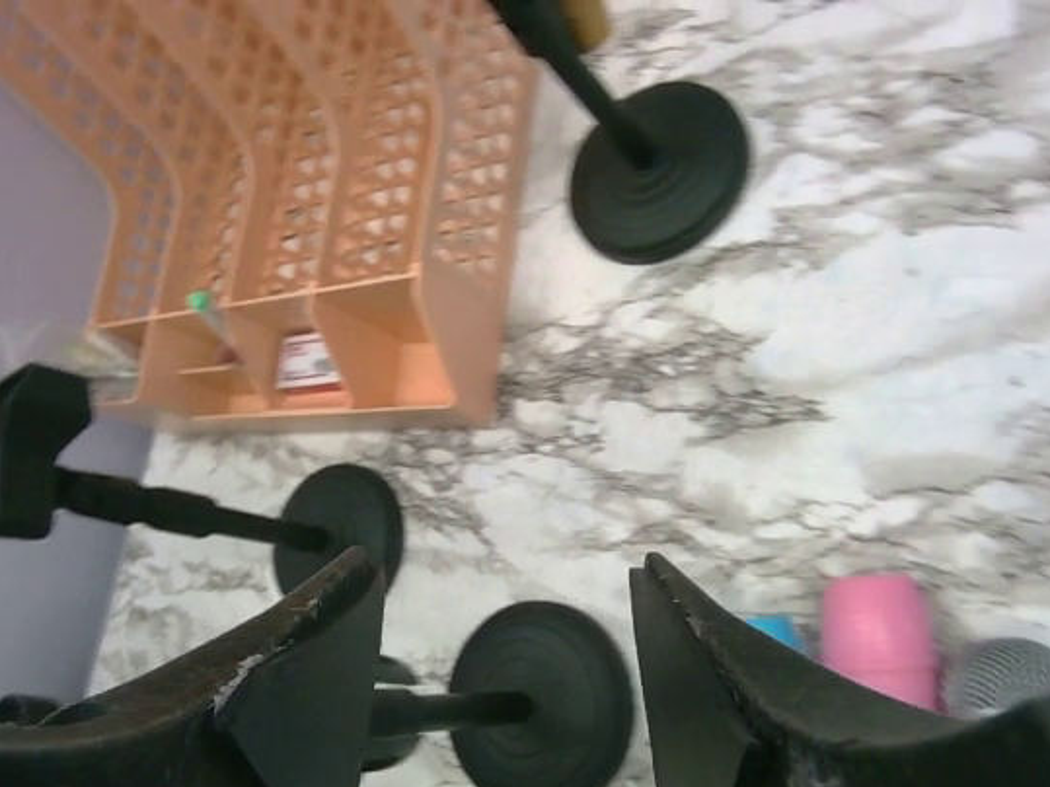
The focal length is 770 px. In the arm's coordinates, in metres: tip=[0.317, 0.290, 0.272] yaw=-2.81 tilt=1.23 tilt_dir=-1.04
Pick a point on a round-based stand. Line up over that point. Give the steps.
Round-based stand: pixel (641, 215)
Going straight down, the gripper lands at: (794, 654)
Gap right in the picture: about -0.051 m
Gap up in the picture: about 0.248 m
Picture right, in the arm's axes = (cos(yaw), sin(yaw)) = (cos(-2.81), sin(-2.81)) = (-0.946, -0.326)
Picture up, in the arm's axes = (-sin(yaw), cos(yaw)) = (0.326, -0.946)
Move = gap right * picture right + gap up * picture up = -0.051 * (-0.946, -0.326) + 0.248 * (0.326, -0.946) = (0.129, -0.218) m
Goal = tip + move = (0.317, 0.290) + (0.129, -0.218) = (0.446, 0.072) m
Length of the move = sqrt(0.129^2 + (-0.218)^2) = 0.253 m
Lined up to begin with (within 0.02 m)? 0.253 >= 0.02, so no
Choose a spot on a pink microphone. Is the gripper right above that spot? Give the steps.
Pink microphone: pixel (875, 618)
Going straight down, the gripper lands at: (794, 654)
Gap right in the picture: about 0.042 m
Gap up in the picture: about 0.010 m
Picture right, in the arm's axes = (cos(yaw), sin(yaw)) = (cos(-2.81), sin(-2.81)) = (-0.946, -0.326)
Picture up, in the arm's axes = (-sin(yaw), cos(yaw)) = (0.326, -0.946)
Move = gap right * picture right + gap up * picture up = 0.042 * (-0.946, -0.326) + 0.010 * (0.326, -0.946) = (-0.036, -0.023) m
Goal = tip + move = (0.317, 0.290) + (-0.036, -0.023) = (0.281, 0.267) m
Length of the move = sqrt((-0.036)^2 + (-0.023)^2) = 0.043 m
Lined up (within 0.02 m)? 0.043 >= 0.02, so no
